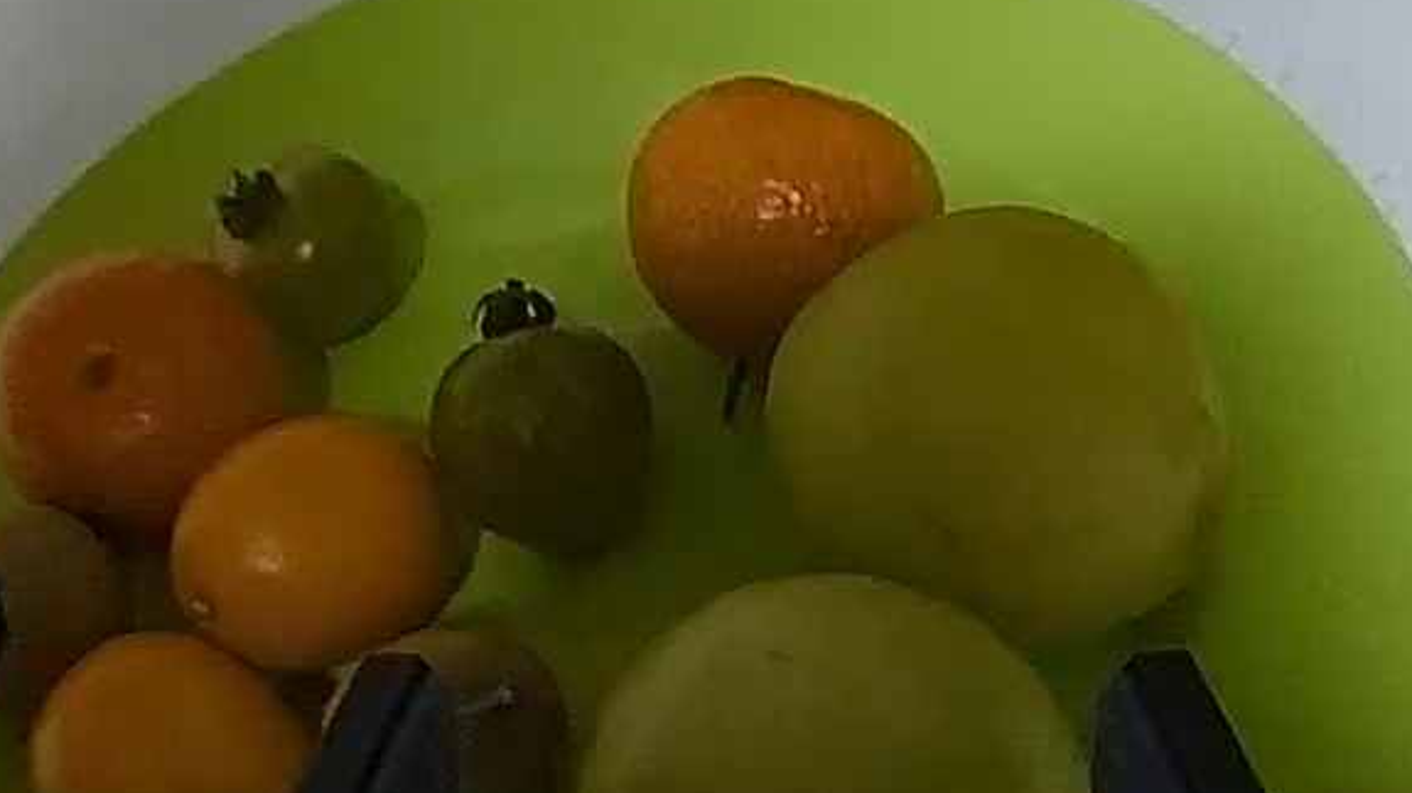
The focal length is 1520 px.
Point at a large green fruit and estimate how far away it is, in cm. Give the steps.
Pixel: (993, 411)
Edges: (802, 317), (1215, 506)
Size in pixels = √((1215 − 802)² + (506 − 317)²) = 454 px
True size ≈ 4.8 cm
Depth = focal length × true size ÷ size in pixels = 1520 × 4.8 ÷ 454 = 16.1 cm
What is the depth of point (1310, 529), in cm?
16.9
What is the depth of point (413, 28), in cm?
25.2
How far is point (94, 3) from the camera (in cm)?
30.7
